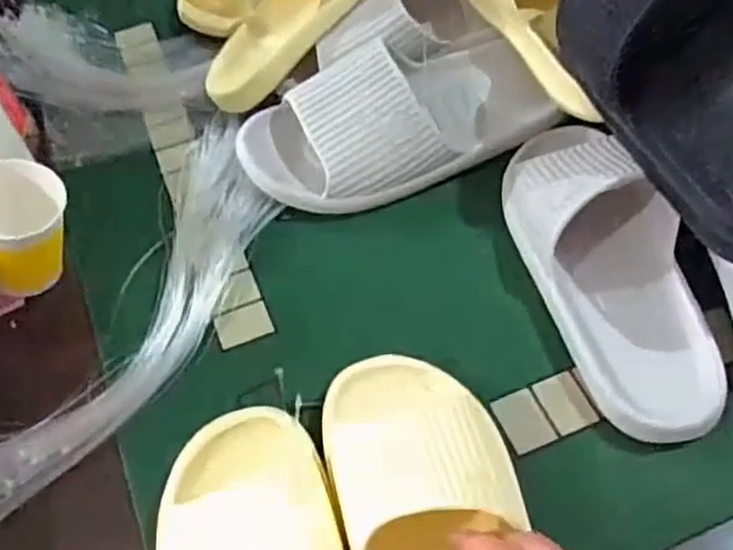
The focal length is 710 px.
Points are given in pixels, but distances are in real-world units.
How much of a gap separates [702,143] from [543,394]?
0.187 metres

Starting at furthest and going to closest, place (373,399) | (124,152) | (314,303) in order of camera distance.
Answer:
(124,152)
(314,303)
(373,399)

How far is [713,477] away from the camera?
1.419 ft

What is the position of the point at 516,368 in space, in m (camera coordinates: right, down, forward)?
(0.102, 0.063, 0.483)

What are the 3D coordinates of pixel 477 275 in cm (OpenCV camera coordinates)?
(8.2, 0.0, 52.6)

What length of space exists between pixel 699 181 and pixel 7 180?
45.1 centimetres

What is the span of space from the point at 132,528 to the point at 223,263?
7.60 inches

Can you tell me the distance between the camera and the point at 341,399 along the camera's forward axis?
1.505ft

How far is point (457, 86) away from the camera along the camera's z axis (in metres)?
0.591

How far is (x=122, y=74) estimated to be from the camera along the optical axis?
2.182ft

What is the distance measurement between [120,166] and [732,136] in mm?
463

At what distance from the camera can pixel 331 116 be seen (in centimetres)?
54.9

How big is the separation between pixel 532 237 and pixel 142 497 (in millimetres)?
314

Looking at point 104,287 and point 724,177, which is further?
point 104,287

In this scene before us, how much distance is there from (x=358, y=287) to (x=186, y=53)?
0.325 meters

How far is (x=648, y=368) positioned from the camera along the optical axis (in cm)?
46.0

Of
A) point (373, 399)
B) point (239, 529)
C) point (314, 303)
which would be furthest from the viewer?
point (314, 303)

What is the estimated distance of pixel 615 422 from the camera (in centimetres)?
45.0

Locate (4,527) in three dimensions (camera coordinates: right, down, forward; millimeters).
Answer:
(-223, 156, 440)

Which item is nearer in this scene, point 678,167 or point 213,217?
point 678,167

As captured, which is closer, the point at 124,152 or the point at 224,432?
the point at 224,432

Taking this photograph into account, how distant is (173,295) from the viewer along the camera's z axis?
0.513 m

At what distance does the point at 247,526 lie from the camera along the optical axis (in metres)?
0.413
